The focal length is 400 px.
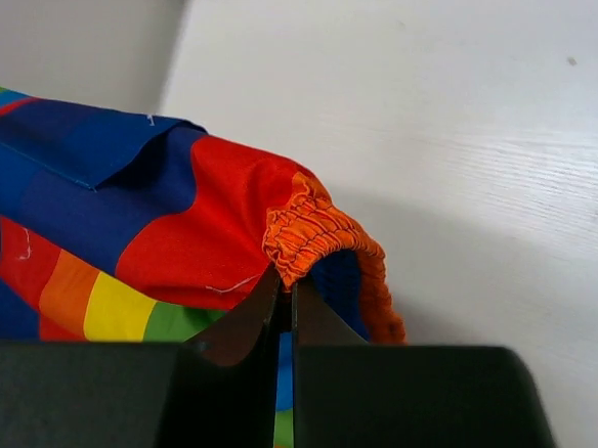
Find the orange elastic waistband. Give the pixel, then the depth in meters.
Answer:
(307, 234), 0.128 meters

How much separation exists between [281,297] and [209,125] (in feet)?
2.06

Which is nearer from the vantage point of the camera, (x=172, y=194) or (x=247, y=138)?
(x=172, y=194)

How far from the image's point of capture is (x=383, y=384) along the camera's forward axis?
0.102 feet

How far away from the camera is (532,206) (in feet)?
1.23

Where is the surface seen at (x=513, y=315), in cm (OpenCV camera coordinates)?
(20.5, 8.8, 37.6)

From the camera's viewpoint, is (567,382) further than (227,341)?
Yes

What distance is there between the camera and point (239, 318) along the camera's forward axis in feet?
0.30

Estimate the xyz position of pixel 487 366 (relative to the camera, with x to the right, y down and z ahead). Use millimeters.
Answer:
(15, 12, 32)

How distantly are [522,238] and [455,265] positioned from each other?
0.229 ft

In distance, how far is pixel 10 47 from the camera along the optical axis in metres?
0.66

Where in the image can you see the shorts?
(102, 209)

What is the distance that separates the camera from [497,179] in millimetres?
397

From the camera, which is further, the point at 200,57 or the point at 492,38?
the point at 200,57

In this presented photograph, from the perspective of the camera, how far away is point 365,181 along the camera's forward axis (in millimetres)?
492

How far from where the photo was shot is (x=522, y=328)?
370 mm

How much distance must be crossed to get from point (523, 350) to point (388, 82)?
0.33m

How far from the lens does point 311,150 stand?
54.8 centimetres

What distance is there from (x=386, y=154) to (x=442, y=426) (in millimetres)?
469
